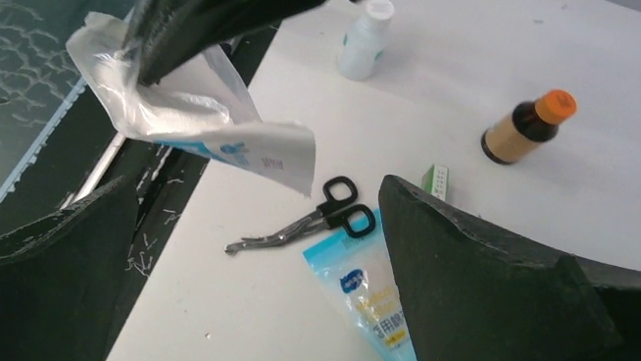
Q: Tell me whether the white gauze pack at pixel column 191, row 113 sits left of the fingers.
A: yep
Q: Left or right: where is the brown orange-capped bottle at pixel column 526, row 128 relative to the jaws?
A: right
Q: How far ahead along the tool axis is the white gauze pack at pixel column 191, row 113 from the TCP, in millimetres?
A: 17 mm
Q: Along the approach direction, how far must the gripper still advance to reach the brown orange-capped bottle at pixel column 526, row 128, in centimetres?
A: 17.4 cm
